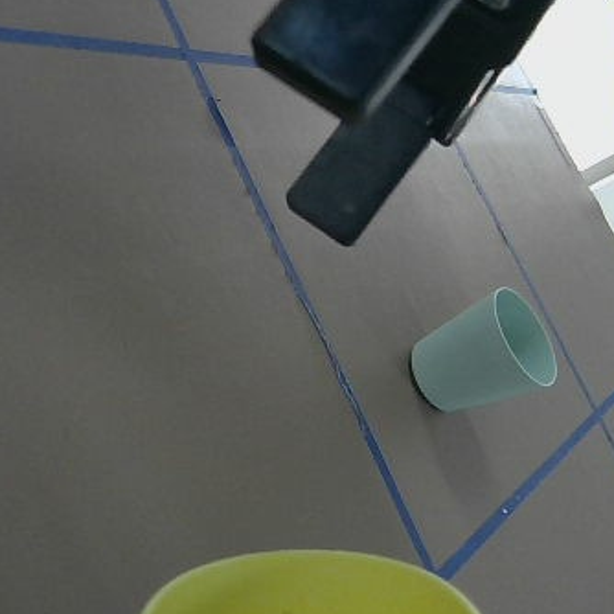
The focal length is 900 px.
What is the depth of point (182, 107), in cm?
57.5
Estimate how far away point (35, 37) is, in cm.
50.8
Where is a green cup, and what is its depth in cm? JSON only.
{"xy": [489, 355], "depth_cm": 58.5}
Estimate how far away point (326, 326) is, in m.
0.58
